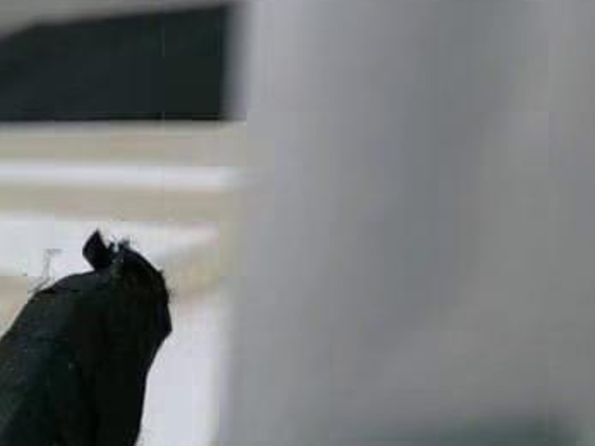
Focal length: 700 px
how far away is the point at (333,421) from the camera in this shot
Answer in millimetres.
It's roughly 68 mm from the lens.
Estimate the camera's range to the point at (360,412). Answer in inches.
The camera is 3 in from the point at (360,412).
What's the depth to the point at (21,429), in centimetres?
Around 6 cm.
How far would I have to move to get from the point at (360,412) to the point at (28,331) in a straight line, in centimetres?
Around 4 cm, point to point.
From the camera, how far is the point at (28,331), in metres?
The camera is 0.08 m from the point at (28,331).
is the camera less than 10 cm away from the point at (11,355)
Yes.
